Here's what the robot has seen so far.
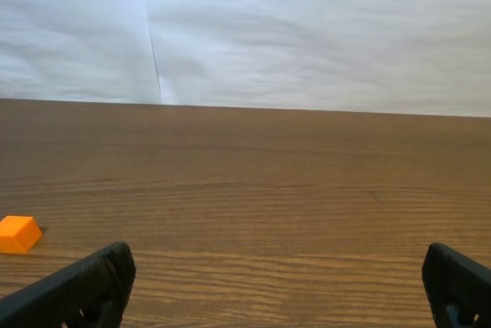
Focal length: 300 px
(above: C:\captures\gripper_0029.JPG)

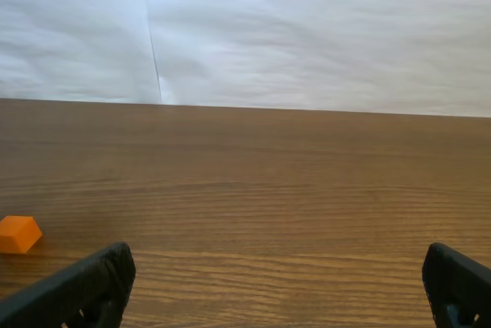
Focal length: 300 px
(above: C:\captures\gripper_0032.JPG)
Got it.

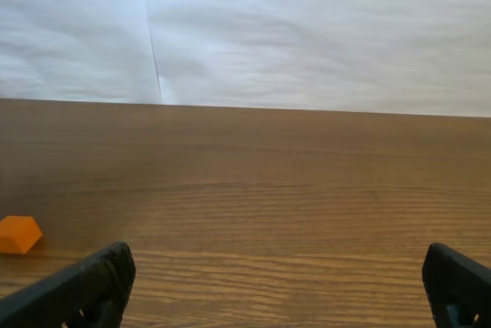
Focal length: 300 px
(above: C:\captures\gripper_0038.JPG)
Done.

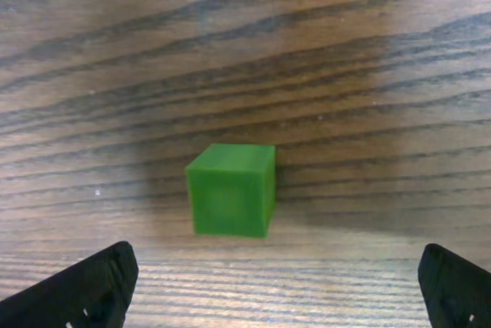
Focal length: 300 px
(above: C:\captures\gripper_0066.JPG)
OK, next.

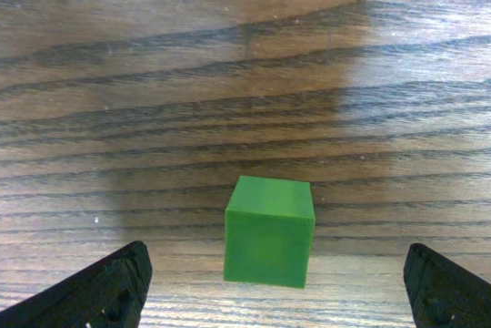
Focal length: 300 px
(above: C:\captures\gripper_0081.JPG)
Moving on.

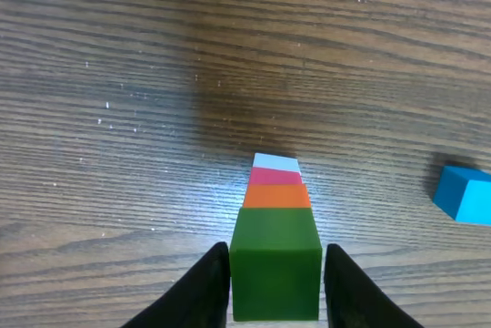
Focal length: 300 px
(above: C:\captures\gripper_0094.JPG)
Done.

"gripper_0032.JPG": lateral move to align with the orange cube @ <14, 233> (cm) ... left: 26.4
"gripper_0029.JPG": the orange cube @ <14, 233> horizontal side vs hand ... left
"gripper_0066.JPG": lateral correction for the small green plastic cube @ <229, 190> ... left
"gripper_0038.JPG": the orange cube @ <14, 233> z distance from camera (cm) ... 28.3
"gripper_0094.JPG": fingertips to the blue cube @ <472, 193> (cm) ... 12.5
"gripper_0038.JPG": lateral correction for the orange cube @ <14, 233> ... left
